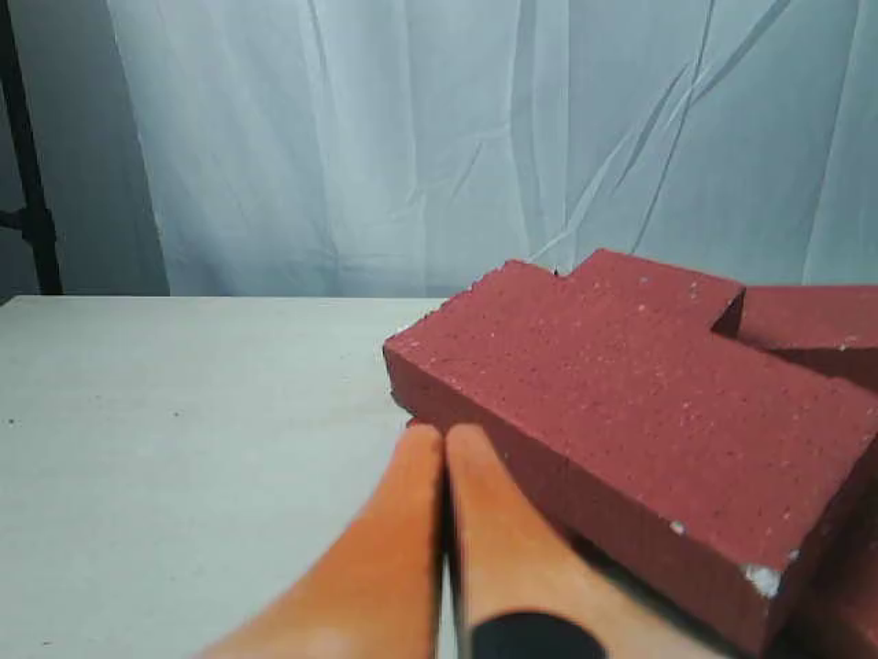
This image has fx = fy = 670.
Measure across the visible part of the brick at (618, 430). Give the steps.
Real size ≈ 13.2 cm
Edge pixels: (558, 520), (694, 320)
Apparent size = √((694 - 558)² + (520 - 320)²) = 242 px
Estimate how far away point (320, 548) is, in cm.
38.2
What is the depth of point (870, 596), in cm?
30.8
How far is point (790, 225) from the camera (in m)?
0.72
